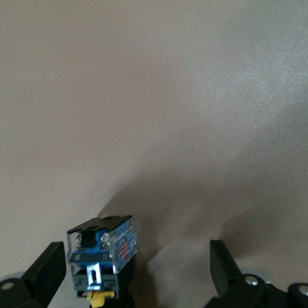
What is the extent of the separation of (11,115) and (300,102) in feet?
0.649

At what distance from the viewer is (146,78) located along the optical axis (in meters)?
0.162

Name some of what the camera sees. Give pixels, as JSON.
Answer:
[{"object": "yellow button", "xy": [99, 299]}]

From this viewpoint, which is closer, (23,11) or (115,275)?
(115,275)

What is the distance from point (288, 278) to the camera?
14.0 cm

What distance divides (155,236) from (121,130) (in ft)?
0.241

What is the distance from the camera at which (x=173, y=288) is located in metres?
0.157

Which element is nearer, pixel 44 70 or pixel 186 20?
pixel 186 20

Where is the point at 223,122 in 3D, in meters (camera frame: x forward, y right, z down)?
(0.149, 0.041, -0.019)

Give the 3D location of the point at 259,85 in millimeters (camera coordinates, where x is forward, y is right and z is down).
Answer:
(143, 61, -40)

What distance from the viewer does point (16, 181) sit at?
189mm

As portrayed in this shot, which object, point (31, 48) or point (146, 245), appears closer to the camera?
point (146, 245)

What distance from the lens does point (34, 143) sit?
185 mm

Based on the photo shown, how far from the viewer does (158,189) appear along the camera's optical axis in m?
0.160

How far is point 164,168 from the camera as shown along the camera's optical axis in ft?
0.521

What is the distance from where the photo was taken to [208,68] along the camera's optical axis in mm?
151

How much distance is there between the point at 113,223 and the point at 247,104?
0.346ft

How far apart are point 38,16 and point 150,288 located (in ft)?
0.685
